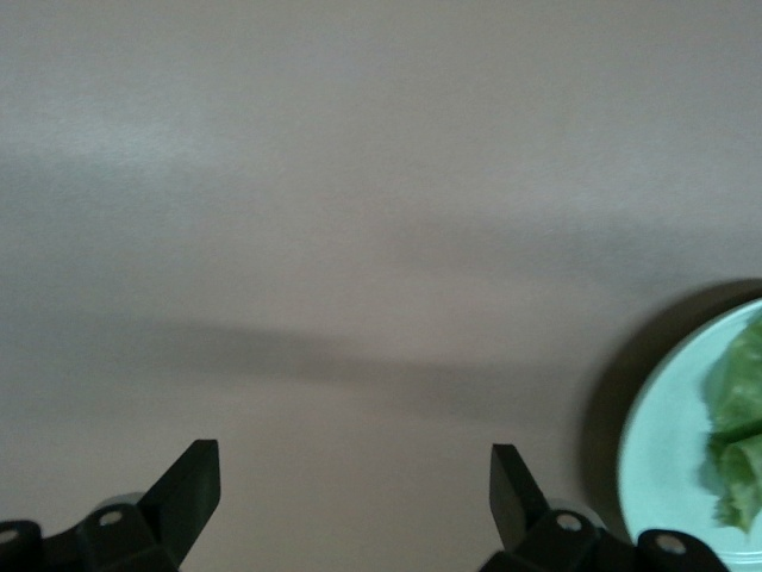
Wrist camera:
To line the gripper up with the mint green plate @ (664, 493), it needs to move 6.9 inches to the right.
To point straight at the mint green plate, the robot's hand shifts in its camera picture down.
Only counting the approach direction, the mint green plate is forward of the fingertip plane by 3.9 inches.
